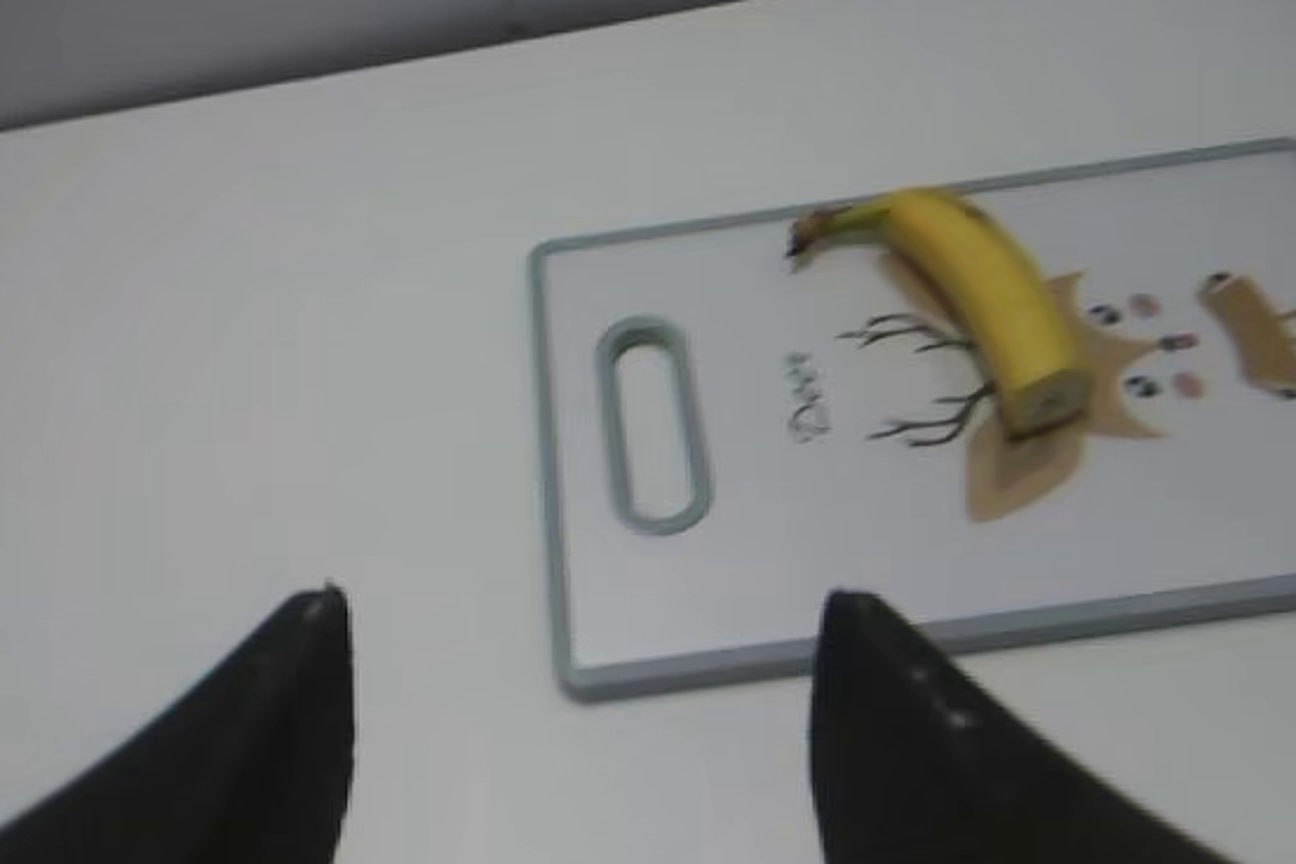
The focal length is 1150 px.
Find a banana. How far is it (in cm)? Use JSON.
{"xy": [991, 282], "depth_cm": 46.7}
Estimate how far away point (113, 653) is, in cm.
44.9
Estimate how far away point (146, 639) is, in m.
0.45
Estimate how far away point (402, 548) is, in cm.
46.3
